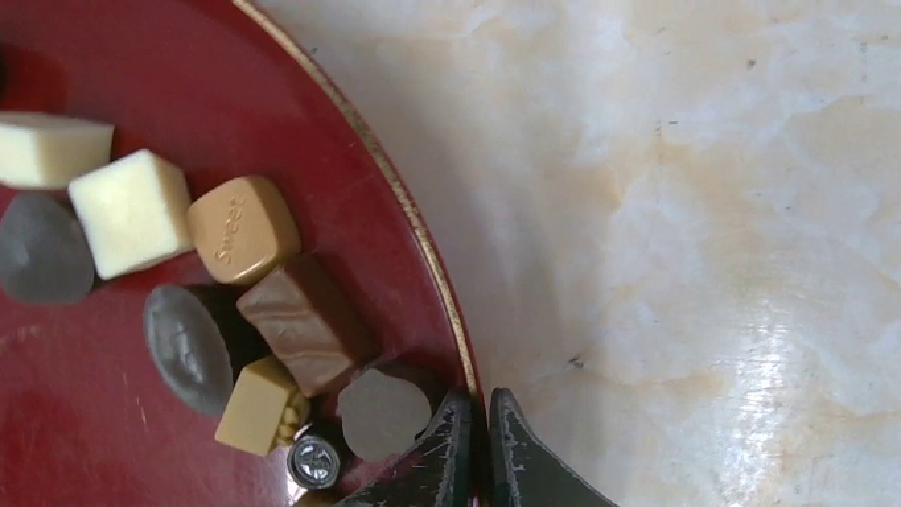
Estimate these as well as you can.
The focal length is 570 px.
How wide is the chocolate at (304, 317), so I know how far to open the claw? Best guess: 2.3cm.
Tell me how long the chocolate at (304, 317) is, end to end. close to 3.4cm
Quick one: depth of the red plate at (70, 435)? Its depth is about 17.9cm.
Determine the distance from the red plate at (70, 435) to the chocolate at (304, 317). The distance is about 10.0cm.
